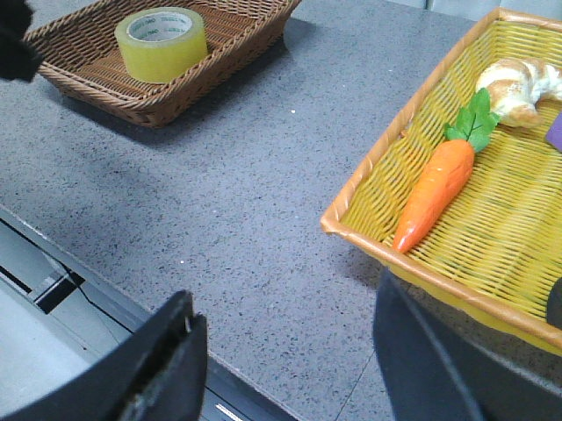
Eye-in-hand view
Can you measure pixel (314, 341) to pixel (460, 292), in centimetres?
11.3 centimetres
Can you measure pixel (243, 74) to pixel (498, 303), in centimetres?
43.4 centimetres
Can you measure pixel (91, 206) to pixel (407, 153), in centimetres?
31.1 centimetres
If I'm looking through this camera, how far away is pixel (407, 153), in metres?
0.405 metres
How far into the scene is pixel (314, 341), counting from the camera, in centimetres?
32.9 centimetres
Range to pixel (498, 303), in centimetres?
27.3 centimetres
